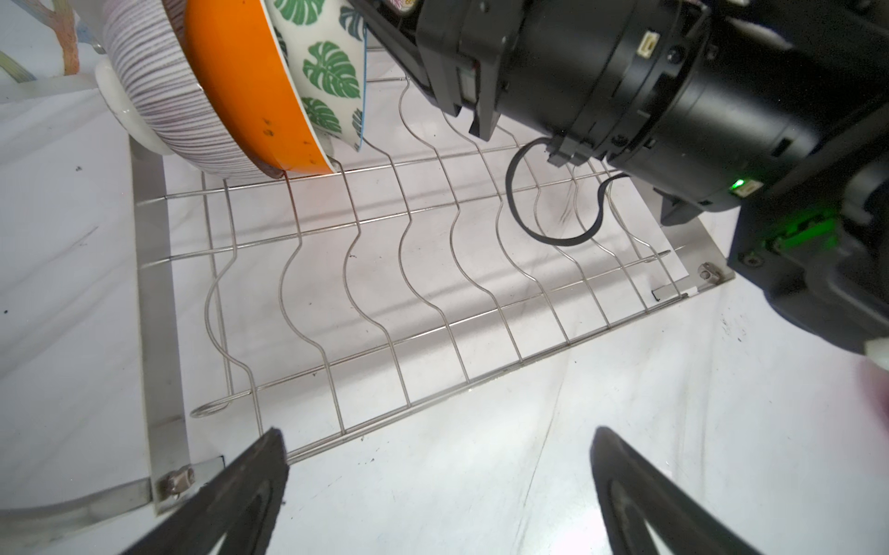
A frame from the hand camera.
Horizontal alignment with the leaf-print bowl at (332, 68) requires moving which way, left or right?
left
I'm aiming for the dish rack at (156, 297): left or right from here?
left
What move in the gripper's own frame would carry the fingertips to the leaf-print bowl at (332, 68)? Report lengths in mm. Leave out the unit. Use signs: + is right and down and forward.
-51, -102, 119
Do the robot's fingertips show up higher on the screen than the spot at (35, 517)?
yes
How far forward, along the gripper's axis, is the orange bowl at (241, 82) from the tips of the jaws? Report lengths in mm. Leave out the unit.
114
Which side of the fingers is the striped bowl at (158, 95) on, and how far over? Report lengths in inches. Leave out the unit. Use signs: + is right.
-5.1
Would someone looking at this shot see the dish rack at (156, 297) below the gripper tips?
no
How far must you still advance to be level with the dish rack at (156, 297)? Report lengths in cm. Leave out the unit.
7.7
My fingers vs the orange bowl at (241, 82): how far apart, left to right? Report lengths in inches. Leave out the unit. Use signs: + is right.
-3.7
